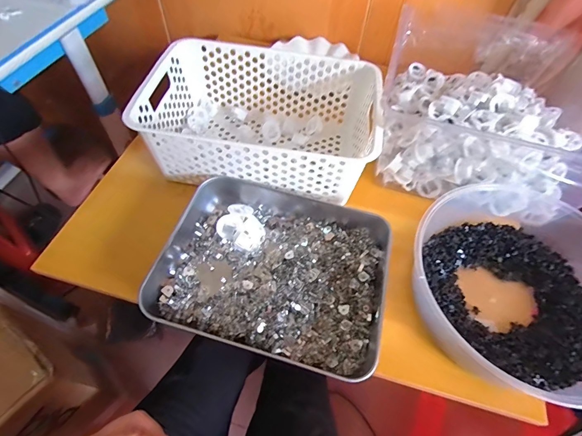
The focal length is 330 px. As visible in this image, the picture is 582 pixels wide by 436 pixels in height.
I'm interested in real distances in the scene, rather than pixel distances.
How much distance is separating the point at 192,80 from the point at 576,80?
61.2 cm

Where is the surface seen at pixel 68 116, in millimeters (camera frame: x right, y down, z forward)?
(-601, -274, 896)

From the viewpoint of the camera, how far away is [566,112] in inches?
21.41

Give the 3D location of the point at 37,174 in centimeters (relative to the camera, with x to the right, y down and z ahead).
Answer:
(-72.9, -12.4, 95.5)

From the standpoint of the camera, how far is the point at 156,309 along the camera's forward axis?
1.197ft

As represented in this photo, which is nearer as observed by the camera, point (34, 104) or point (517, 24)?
point (517, 24)

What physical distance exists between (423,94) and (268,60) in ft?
0.803

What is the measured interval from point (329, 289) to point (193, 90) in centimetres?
39.2

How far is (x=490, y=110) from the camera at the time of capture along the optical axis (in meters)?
0.460

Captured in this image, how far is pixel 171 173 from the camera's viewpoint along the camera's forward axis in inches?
18.22

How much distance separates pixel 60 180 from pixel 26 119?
265 mm

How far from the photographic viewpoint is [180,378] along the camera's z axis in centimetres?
47.3

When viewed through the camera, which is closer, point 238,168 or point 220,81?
point 238,168

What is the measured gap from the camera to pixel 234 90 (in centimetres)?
55.2

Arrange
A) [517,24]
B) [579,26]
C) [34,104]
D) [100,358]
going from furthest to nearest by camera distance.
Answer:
[34,104]
[100,358]
[517,24]
[579,26]

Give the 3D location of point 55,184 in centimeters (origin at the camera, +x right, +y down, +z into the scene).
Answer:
(-73.0, -10.3, 102.6)

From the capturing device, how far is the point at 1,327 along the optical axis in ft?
1.438

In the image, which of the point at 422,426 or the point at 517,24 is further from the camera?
the point at 422,426

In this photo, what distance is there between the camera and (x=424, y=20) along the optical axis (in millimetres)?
546

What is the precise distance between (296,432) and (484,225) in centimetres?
38.5

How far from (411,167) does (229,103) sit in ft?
1.051

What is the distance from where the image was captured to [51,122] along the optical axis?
0.874 m

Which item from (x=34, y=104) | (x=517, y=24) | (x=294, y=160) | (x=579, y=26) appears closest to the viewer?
(x=294, y=160)
